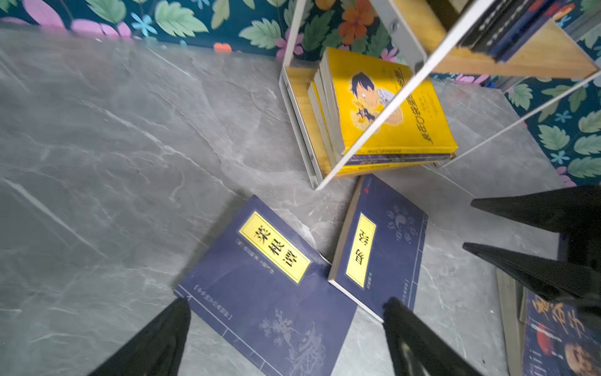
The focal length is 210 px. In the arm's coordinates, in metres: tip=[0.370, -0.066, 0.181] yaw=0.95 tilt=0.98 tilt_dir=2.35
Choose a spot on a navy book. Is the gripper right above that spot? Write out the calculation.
Navy book: at (270, 293)
Where the gripper would land: (249, 312)
Offset right in the image: about 0.022 m
Offset up in the image: about 0.018 m
Image right, in the arm's axes = (cos(yaw), sin(yaw)) = (cos(0.95), sin(0.95)) = (0.582, 0.813)
Image up, in the arm's axes = (-sin(yaw), cos(yaw)) = (-0.813, 0.582)
Move = offset right * image right + offset up * image up = 0.022 * (0.582, 0.813) + 0.018 * (-0.813, 0.582) = (-0.002, 0.028) m
New position = tip + move = (0.370, -0.066) + (-0.002, 0.028) = (0.368, -0.038) m
Distance to move = sqrt((-0.002)^2 + 0.028^2) = 0.028 m
Lined up (within 0.02 m)? 0.028 >= 0.02, so no
